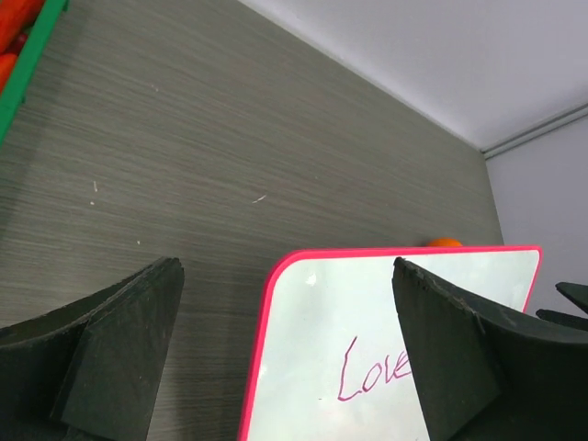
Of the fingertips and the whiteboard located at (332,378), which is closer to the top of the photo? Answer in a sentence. The fingertips are nearer the top of the photo than the whiteboard located at (332,378).
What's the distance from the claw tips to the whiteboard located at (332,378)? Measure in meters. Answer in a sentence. The gap between the jaw tips and the whiteboard is about 0.172 meters.
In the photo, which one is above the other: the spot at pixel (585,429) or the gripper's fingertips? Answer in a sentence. The gripper's fingertips appear above the spot at pixel (585,429) in the photo.
